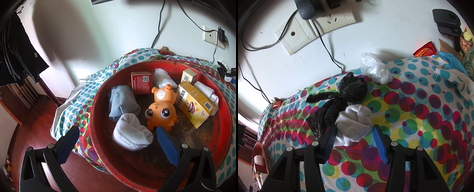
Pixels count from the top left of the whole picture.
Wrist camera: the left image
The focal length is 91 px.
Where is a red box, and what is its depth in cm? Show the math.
Location: (141, 84)
Edge pixels: (131, 83), (152, 82)
Size in pixels = √((152 − 131)² + (83 − 82)²) = 21 px
Actual size ≈ 4.3 cm
Distance = focal length × actual size ÷ size in pixels = 91 × 4.3 ÷ 21 = 18.6 cm
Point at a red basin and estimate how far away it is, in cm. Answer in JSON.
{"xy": [94, 112], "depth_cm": 16.0}
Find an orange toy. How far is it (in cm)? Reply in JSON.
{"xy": [161, 109], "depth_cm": 12.8}
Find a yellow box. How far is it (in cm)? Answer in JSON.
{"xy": [193, 103], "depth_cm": 12.0}
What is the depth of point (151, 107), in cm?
14.5
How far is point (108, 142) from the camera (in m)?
0.150
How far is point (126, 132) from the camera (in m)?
0.110
